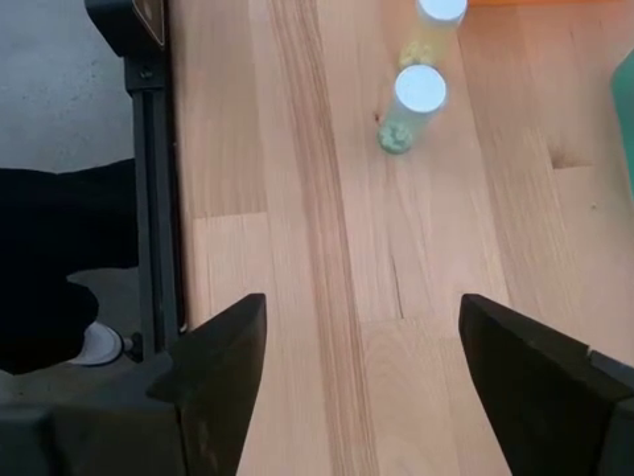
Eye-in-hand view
how much further is the spot at pixel x=115, y=86 than the spot at pixel x=392, y=396 from the cam
Give it in mm. Answer in JSON. -> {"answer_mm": 861}
how far apart the spot at pixel x=89, y=147 and the spot at pixel x=404, y=243
Give it in mm. Answer in JSON. -> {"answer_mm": 1053}
At what distance from the camera does the spot at pixel x=31, y=78 appear in mm? Answer in JSON. -> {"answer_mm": 1114}
Estimate the real-world distance between the spot at pixel x=270, y=212 and the spot at pixel x=392, y=396. Give it in mm. Answer in JSON. -> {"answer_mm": 134}
